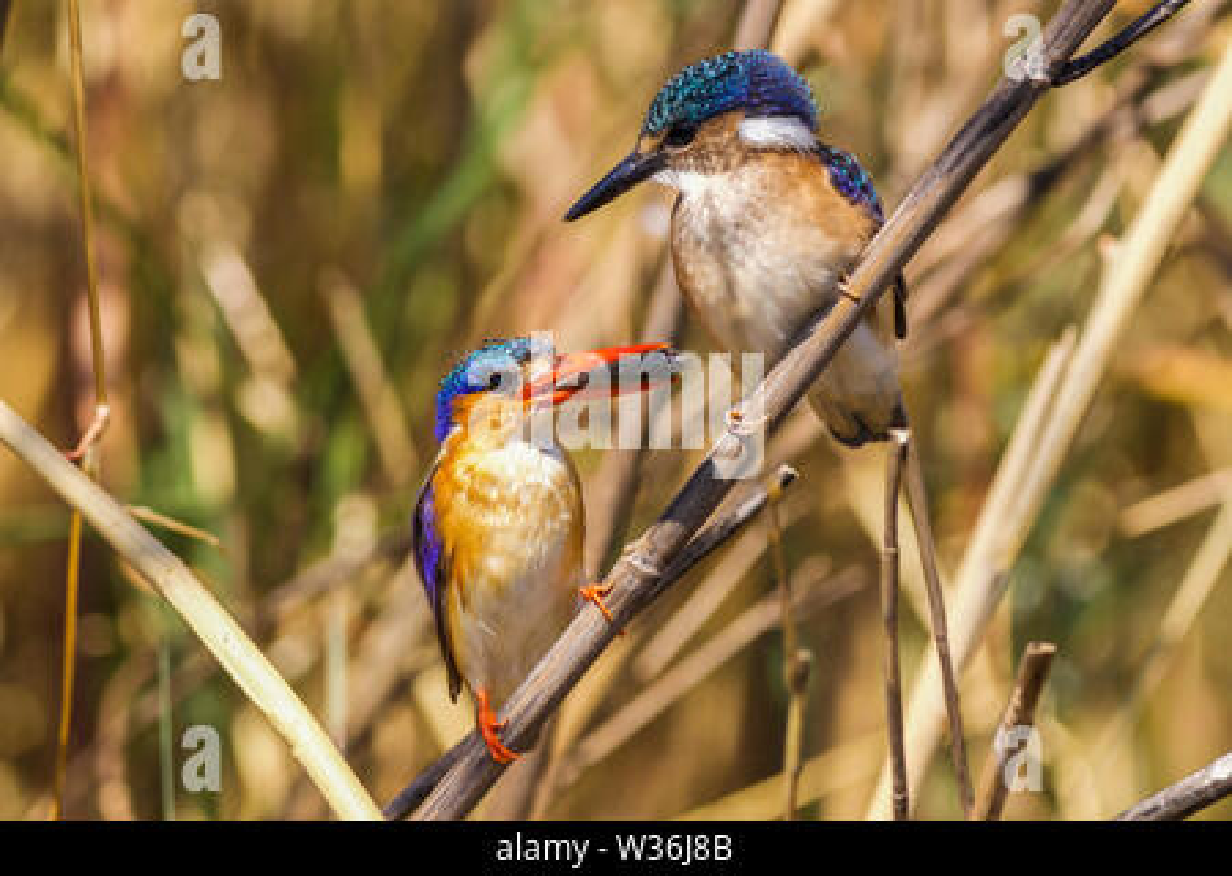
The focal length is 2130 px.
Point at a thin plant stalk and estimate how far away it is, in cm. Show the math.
Pixel: (893, 625)
Opposite edges: (891, 433), (896, 819)
Apparent size = sqrt((896 - 891)^2 + (819 - 433)^2) = 386 px
Actual size: about 8.2 cm
Distance from the camera = focal length * actual size / apparent size = 2130 * 8.2 / 386 = 45.2 cm
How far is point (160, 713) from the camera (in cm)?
65.5
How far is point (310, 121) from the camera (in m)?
0.668
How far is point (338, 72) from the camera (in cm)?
64.9
